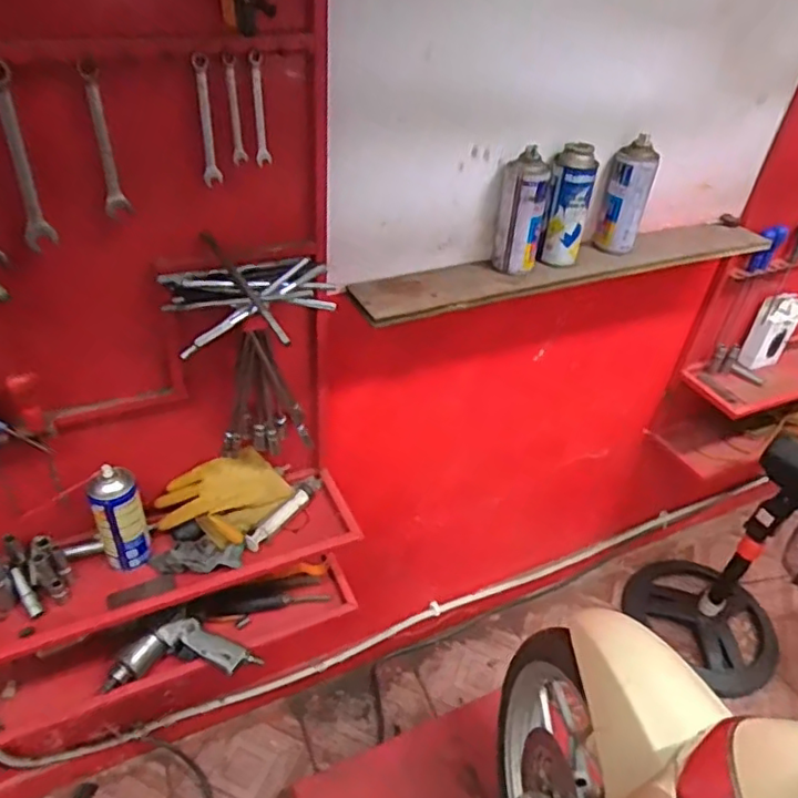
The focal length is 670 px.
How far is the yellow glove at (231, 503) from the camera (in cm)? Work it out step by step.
Edges: (165, 532), (254, 449)
True size across the line of sight: about 18.6 cm
Size in pixels = sqrt((254 - 165)^2 + (532 - 449)^2) = 122 px
Distance from the camera = focal length * true size / size in pixels = 670 * 18.6 / 122 = 102.1 cm
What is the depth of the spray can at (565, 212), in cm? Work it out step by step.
Edges: (580, 142), (553, 266)
True size across the line of sight: about 19.3 cm
Size in pixels = sqrt((580 - 553)^2 + (266 - 142)^2) = 127 px
Distance from the camera = focal length * true size / size in pixels = 670 * 19.3 / 127 = 101.8 cm
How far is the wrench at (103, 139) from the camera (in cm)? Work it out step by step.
Edges: (81, 62), (120, 214)
True size across the line of sight: about 16.5 cm
Size in pixels = sqrt((120 - 81)^2 + (214 - 62)^2) = 157 px
Distance from the camera = focal length * true size / size in pixels = 670 * 16.5 / 157 = 70.4 cm
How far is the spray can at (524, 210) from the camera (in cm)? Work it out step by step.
Edges: (530, 144), (513, 275)
True size across the line of sight: about 19.2 cm
Size in pixels = sqrt((530 - 513)^2 + (275 - 144)^2) = 132 px
Distance from the camera = focal length * true size / size in pixels = 670 * 19.2 / 132 = 97.5 cm
